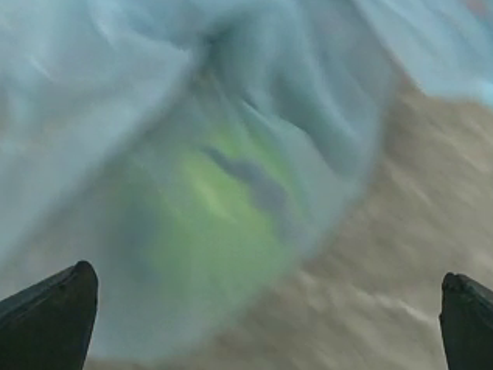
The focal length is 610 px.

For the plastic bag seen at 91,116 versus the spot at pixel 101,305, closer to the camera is the plastic bag seen at 91,116.
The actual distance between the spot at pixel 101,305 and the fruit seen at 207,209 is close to 5.3 cm.
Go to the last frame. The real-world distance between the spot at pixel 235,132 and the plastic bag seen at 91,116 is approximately 6.4 cm.
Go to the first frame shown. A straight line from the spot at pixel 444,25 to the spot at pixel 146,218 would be 13.3 cm long.
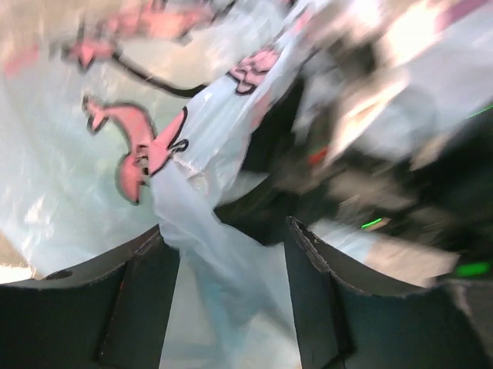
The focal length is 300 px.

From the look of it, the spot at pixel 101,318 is 6.8 cm from the camera.
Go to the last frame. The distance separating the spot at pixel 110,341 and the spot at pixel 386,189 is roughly 16.7 cm.
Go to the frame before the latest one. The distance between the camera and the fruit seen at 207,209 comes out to 23.0 cm.
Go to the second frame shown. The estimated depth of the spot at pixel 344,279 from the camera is 7.4 cm.
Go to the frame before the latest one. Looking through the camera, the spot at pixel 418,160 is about 35.2 cm away.
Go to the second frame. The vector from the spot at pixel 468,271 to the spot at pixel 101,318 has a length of 20.5 cm.
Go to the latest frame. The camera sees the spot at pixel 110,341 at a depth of 7.3 cm.
